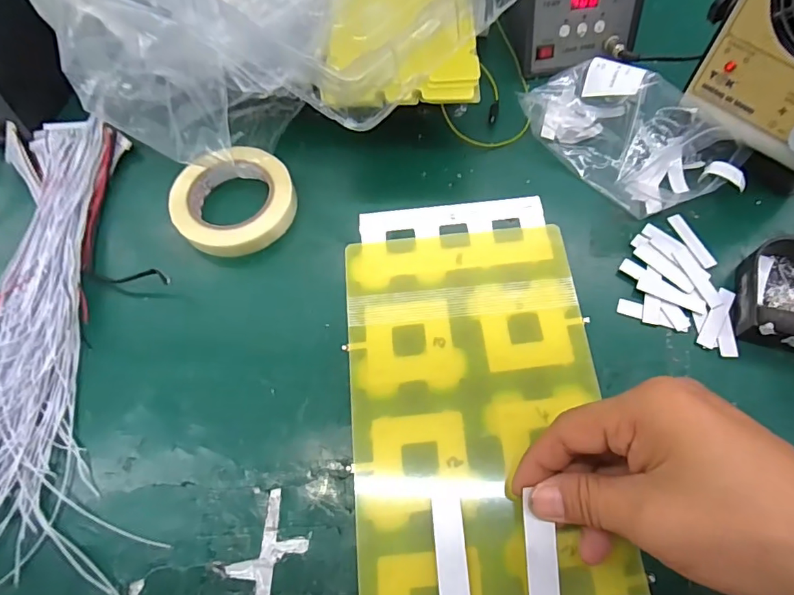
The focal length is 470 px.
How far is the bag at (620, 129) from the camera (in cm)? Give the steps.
Endpoints: (586, 61), (741, 191)
Actual size ≈ 20.5 cm
Apparent size = √((741 − 586)² + (191 − 61)²) = 202 px
Depth = focal length × actual size ÷ apparent size = 470 × 20.5 ÷ 202 = 47.7 cm
